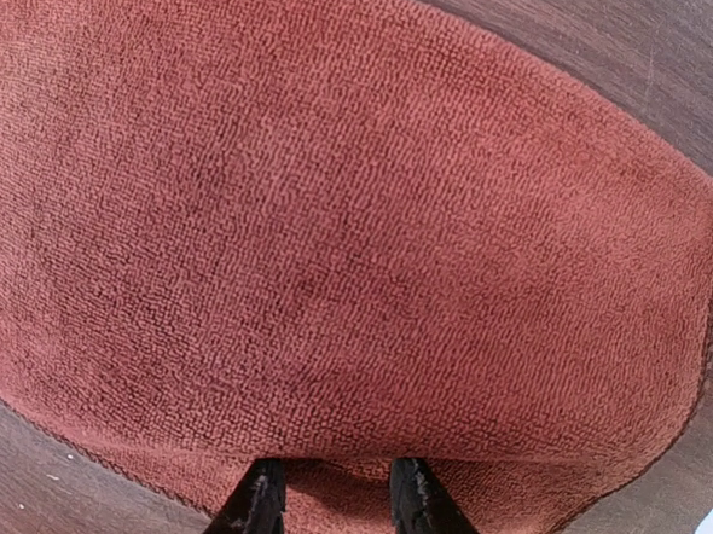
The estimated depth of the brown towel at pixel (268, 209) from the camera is 3.5 inches.
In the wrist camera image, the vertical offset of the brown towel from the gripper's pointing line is 2.4 inches up.
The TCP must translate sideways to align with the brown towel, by 0.6 inches left.
